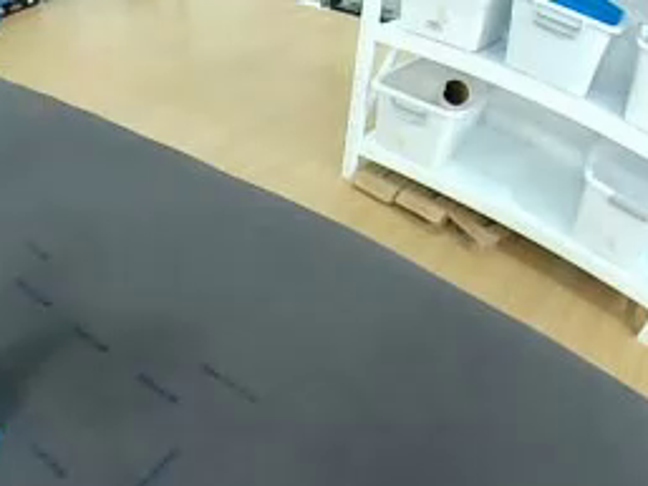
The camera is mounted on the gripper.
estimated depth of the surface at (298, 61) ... 251.7 centimetres
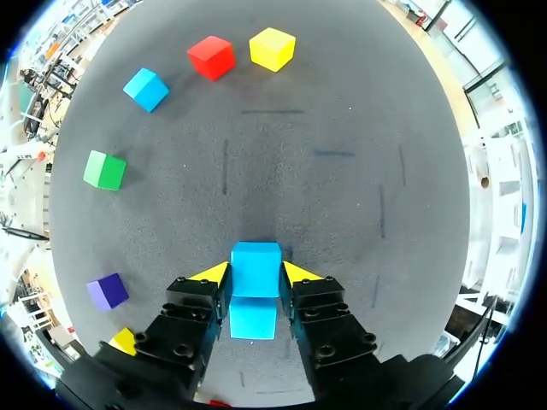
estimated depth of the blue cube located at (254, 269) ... 9.8 centimetres
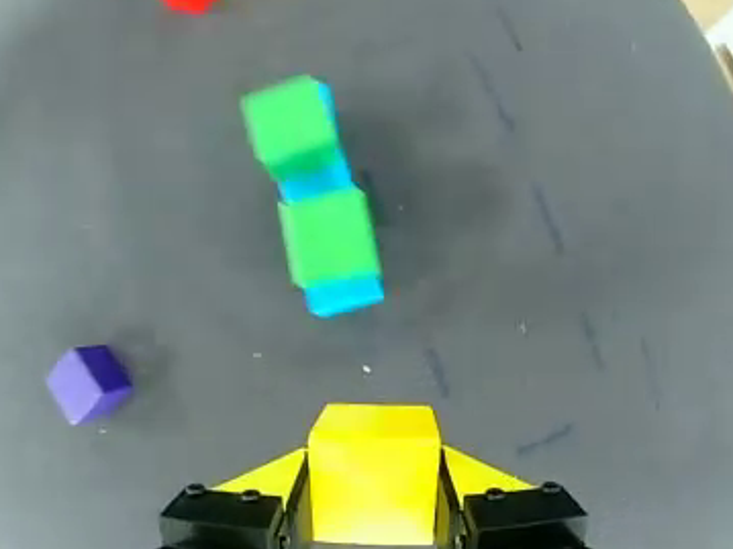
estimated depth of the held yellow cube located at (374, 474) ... 9.2 centimetres
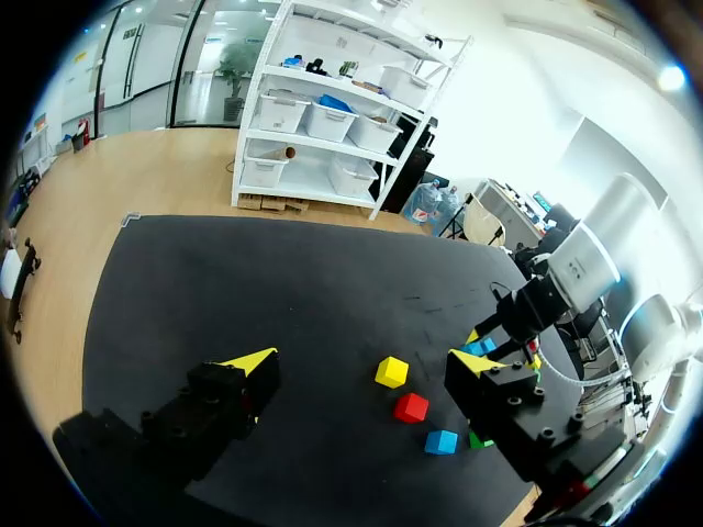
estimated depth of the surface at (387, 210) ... 204.8 centimetres
